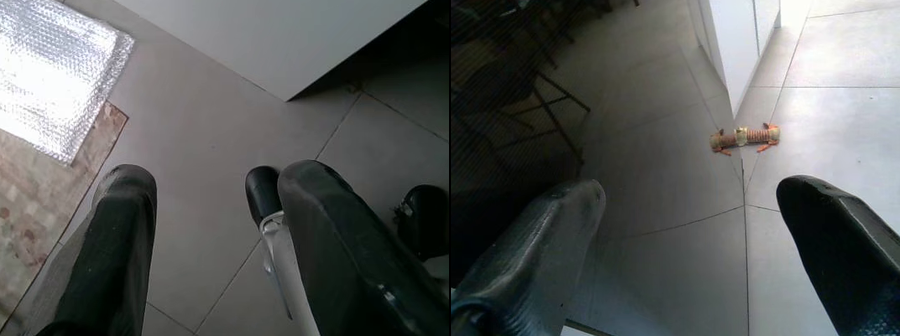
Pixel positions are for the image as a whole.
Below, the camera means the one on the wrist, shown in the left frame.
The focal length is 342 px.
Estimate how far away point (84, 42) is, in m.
0.675
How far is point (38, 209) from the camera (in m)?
0.737
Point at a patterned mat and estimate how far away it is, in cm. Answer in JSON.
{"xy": [0, 214], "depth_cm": 75.3}
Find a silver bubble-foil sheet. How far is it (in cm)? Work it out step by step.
Pixel: (38, 64)
Endpoints: (1, 128), (64, 6)
Size in pixels = sqrt((64 - 1)**2 + (128 - 6)**2) = 137 px
Real size ~ 28.7 cm
Depth = focal length * real size / size in pixels = 342 * 28.7 / 137 = 71.6 cm
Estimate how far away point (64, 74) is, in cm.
68.8
